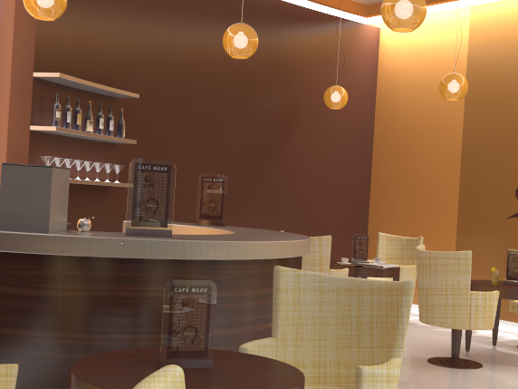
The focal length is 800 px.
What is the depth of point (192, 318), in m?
3.016
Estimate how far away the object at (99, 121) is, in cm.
745.5
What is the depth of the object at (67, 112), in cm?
698.6
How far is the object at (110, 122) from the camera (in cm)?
760.0
